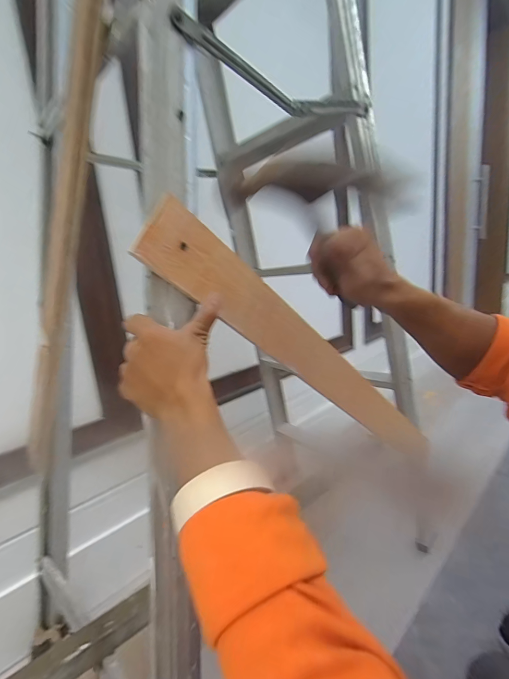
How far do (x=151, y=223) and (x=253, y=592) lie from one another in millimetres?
304

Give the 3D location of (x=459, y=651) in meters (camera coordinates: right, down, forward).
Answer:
(0.442, 0.671, 0.685)

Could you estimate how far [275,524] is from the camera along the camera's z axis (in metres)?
0.217

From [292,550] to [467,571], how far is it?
37.22 inches

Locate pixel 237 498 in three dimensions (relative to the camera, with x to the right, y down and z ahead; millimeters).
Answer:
(-12, 113, 225)

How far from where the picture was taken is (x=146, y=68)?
307mm

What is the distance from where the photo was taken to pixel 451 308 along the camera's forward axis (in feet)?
1.181

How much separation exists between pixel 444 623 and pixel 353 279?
2.960 ft

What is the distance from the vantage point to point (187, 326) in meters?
0.332

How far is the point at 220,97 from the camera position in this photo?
0.761 m

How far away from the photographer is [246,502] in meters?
0.223

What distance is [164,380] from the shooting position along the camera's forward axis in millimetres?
303

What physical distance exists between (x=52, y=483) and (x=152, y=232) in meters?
0.673

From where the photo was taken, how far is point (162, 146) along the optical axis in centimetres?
32.2

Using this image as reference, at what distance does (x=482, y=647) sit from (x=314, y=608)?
849 millimetres

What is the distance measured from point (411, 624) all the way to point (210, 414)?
2.770 ft

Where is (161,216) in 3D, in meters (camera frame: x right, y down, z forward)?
(-0.092, -0.122, 0.315)

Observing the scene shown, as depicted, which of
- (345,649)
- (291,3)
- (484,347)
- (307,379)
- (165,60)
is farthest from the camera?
(291,3)

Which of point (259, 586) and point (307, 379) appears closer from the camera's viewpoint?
point (259, 586)

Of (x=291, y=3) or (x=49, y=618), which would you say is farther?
(x=49, y=618)

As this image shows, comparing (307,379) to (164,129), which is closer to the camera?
(164,129)

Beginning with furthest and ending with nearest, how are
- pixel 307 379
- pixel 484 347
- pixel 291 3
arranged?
pixel 291 3 > pixel 307 379 > pixel 484 347

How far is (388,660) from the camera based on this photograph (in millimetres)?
180
